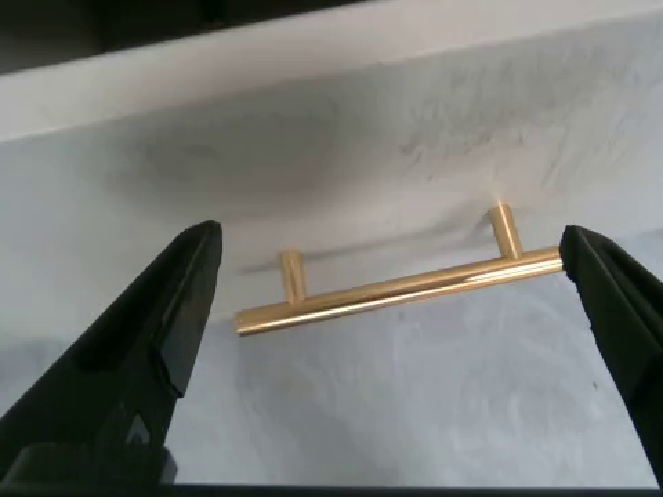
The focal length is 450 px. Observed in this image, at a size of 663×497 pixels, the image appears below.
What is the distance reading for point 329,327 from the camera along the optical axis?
0.634 meters

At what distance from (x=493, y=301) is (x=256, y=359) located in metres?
0.342

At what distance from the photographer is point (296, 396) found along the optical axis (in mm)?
615

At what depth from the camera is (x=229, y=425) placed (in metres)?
0.619

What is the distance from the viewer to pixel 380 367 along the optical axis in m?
0.607

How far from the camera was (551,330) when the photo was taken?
0.583 m

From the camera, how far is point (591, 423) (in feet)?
1.796

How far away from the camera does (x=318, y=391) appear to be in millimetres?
612

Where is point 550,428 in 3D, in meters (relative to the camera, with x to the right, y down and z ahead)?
(0.279, 0.230, 0.552)

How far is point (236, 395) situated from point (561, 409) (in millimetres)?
432

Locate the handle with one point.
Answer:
[398,291]

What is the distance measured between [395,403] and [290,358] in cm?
15.7

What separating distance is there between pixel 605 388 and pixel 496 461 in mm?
170

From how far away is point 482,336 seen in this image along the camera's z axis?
1.955ft

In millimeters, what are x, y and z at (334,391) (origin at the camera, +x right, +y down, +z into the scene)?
(5, 194, 608)
